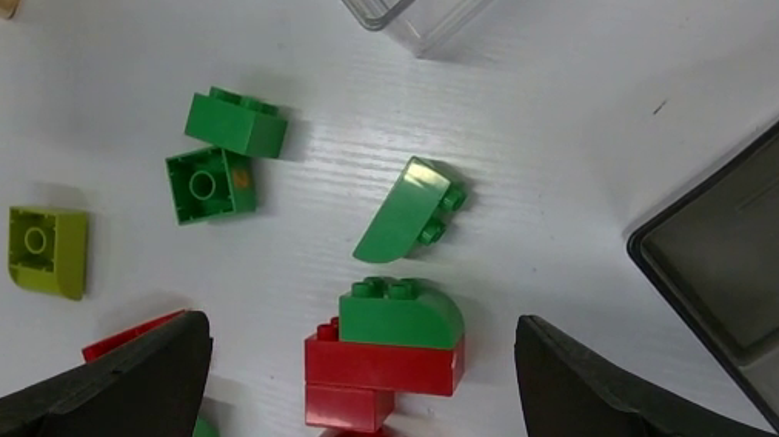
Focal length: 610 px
Looking at the picture, what's the actual width of the green brick located at (46, 246)? Answer: 1.5 inches
Estimate depth: the green brick located at (46, 246). Answer: 11.9 inches
